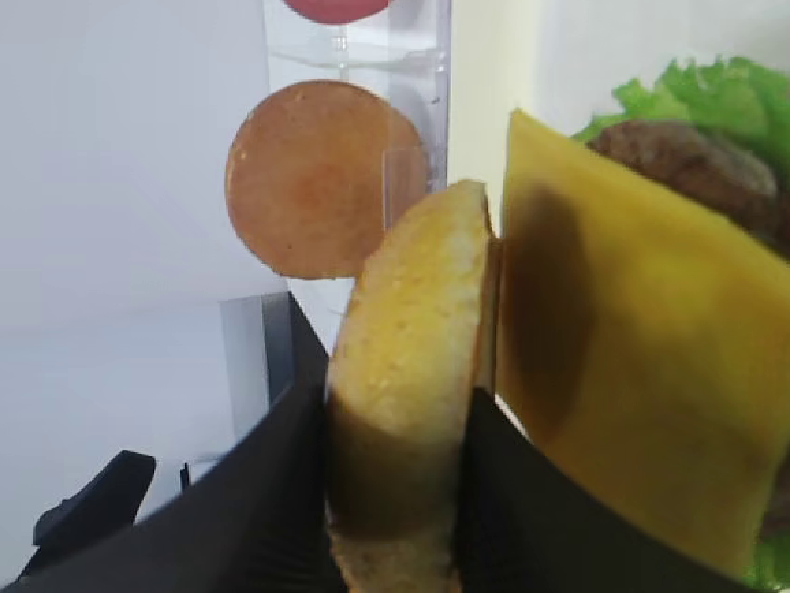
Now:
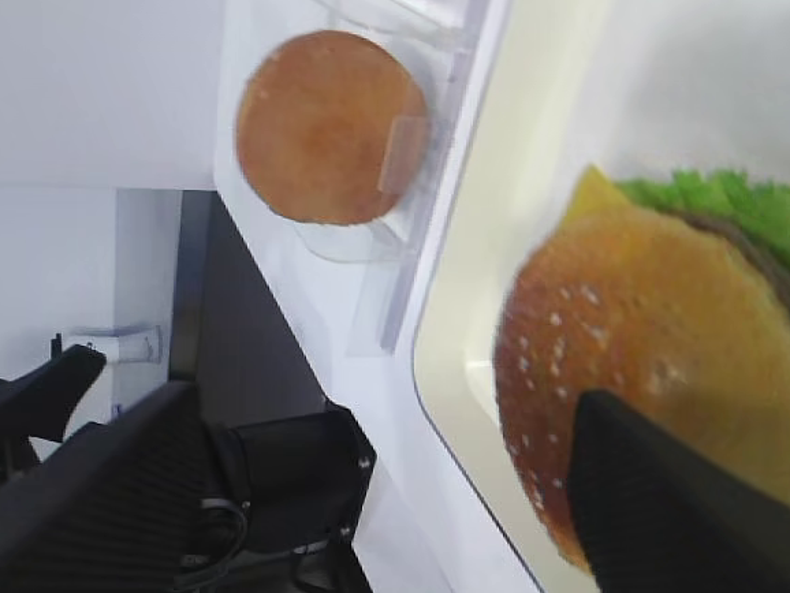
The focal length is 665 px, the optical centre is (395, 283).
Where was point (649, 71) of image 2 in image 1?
[595, 10]
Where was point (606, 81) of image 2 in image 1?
[559, 39]
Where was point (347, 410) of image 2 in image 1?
hidden
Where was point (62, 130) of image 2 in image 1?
[141, 258]
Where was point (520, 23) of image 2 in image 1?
[461, 10]
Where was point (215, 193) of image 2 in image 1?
[291, 292]
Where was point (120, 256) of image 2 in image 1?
[233, 375]
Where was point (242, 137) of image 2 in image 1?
[232, 201]
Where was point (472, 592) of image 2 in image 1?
out of view
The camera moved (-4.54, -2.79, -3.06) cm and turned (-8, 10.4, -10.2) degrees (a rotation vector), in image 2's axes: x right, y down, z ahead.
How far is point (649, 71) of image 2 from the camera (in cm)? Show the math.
In image 1: (595, 10)
Lens distortion: small
Without the rotation = (595, 10) rotated by (8, -10.4, 10.2) degrees = (532, -59)
Parallax in y = -59 − 71 = -130 px
Pixels from centre = -59 − 283 = -342 px
Depth = (focal length × move down − pixels from centre × move ahead) / parallax = (665 × (-2.79) − (-342) × (-3.06)) / (-130) = (-1855.35 − 1046.52) / (-130) = -2901.87 / (-130) = 22.3 cm
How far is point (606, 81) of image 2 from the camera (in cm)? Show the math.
In image 1: (559, 39)
Lens distortion: small
Without the rotation = (559, 39) rotated by (8, -10.4, 10.2) degrees = (491, -38)
Parallax in y = -38 − 81 = -119 px
Pixels from centre = -38 − 283 = -321 px
Depth = (focal length × move down − pixels from centre × move ahead) / parallax = (665 × (-2.79) − (-321) × (-3.06)) / (-119) = (-1855.35 − 982.26) / (-119) = -2837.61 / (-119) = 23.8 cm
